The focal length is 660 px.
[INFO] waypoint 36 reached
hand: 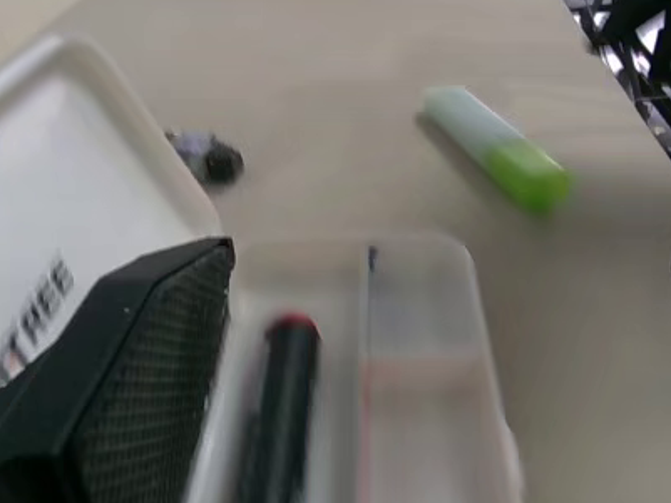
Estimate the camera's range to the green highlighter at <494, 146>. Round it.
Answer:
0.29 m
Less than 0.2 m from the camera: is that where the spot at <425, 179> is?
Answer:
No
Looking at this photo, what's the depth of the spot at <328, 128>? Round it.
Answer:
0.34 m
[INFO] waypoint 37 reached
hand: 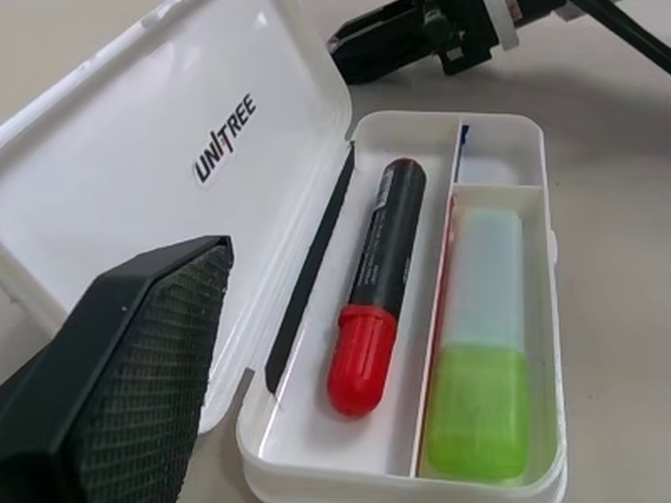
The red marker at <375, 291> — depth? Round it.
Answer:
0.21 m
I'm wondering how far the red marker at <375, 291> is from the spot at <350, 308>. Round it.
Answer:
0.01 m
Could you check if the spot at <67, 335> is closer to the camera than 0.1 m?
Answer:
Yes
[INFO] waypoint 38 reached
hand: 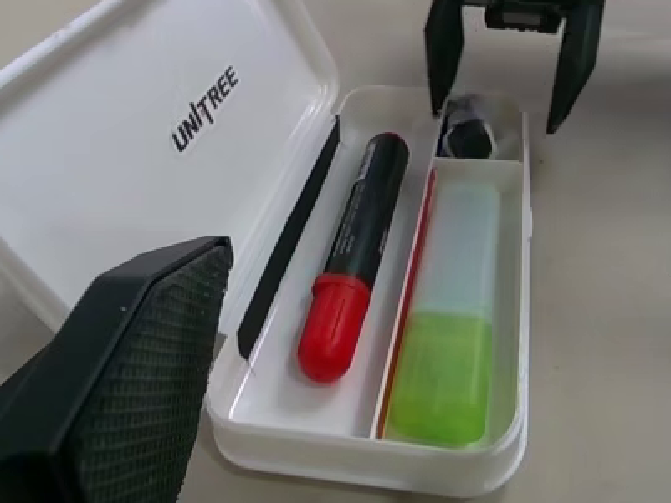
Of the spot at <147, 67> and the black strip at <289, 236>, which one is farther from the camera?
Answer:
The black strip at <289, 236>
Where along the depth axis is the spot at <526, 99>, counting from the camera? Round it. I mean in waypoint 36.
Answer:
0.36 m
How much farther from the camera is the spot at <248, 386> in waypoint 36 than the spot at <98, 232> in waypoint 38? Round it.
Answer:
0.03 m
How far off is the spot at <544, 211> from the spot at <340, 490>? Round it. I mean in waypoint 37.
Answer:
0.12 m
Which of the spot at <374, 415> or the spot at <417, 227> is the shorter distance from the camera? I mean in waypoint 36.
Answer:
The spot at <374, 415>
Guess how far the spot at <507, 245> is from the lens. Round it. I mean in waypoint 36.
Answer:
0.25 m
